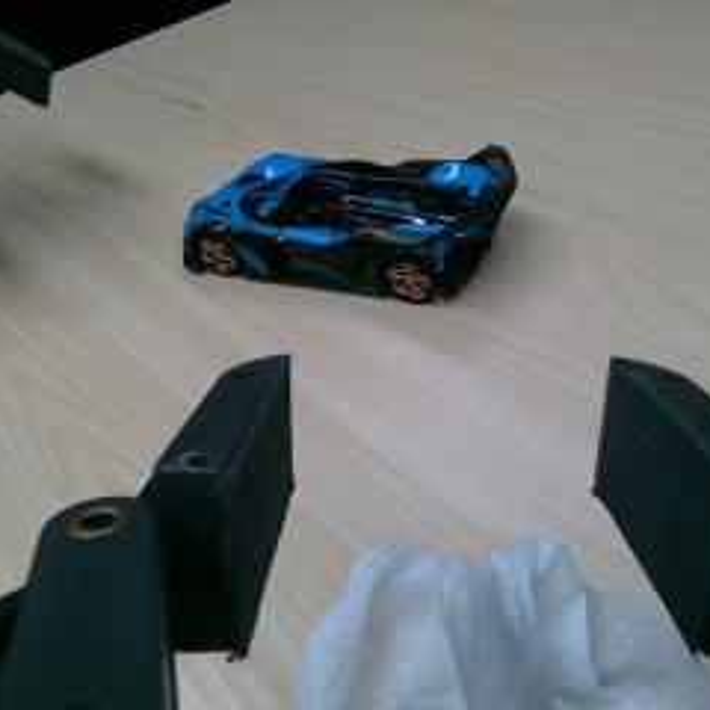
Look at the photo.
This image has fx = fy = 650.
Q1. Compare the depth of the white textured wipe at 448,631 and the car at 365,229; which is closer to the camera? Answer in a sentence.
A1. The nearer one is the white textured wipe.

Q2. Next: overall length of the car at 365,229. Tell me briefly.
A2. Best guess, 0.134 metres.

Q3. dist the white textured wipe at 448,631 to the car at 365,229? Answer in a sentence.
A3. I'd say 0.158 metres.

